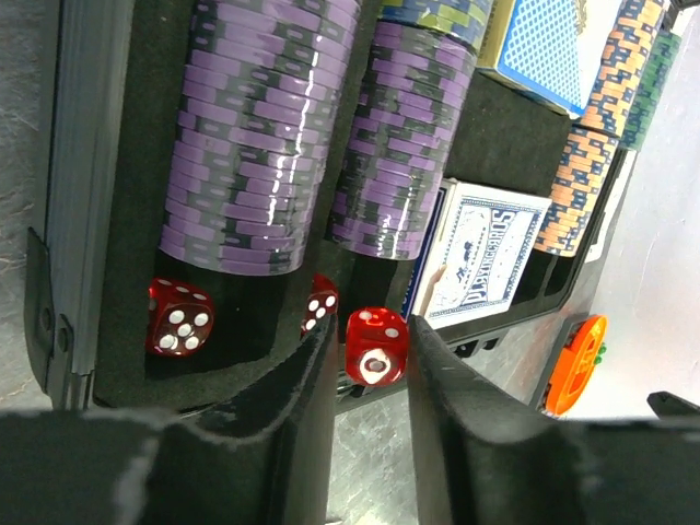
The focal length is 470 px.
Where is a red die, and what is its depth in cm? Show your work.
Location: (178, 301)
Edge pixels: (178, 355), (182, 283)
Size in pixels = √((182 - 178)² + (355 - 283)²) = 72 px
Real size ≈ 2.0 cm
Distance from the camera = focal length × real size / size in pixels = 470 × 2.0 / 72 = 13.1 cm
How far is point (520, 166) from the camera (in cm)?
22.2
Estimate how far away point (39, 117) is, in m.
0.12
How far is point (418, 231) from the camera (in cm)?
15.4
